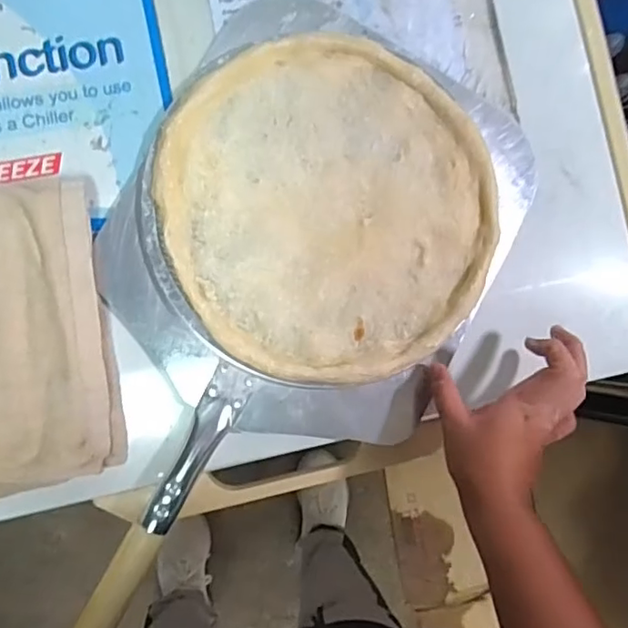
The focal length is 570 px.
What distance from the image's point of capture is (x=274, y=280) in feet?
1.511

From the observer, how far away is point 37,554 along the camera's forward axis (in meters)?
1.117

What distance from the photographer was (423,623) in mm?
1196

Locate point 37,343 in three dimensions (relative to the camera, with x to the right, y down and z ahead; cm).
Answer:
(-20.8, 2.2, 42.7)

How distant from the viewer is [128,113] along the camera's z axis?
468 millimetres

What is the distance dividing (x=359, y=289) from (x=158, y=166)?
0.189m

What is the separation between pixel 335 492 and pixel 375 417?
2.388 ft

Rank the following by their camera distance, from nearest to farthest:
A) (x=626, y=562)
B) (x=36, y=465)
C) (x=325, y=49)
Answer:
(x=36, y=465) → (x=325, y=49) → (x=626, y=562)

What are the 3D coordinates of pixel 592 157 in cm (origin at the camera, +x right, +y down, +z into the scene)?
(25.2, -14.1, 51.4)

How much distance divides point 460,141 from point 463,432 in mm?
243

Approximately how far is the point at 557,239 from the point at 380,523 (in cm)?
88.3

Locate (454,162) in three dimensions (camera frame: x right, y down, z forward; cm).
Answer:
(12.0, -12.9, 48.3)

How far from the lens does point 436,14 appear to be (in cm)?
50.4

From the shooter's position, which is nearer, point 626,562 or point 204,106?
point 204,106

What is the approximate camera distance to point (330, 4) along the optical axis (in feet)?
1.619

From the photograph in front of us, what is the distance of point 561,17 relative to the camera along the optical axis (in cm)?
51.2

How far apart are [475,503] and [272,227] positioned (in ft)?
0.862

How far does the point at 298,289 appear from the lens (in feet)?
1.517

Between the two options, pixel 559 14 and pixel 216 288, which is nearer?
pixel 216 288

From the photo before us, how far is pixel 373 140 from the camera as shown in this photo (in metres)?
0.479

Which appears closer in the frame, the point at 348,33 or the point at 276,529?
the point at 348,33

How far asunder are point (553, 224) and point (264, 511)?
924 mm

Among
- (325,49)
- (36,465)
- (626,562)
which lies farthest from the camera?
(626,562)
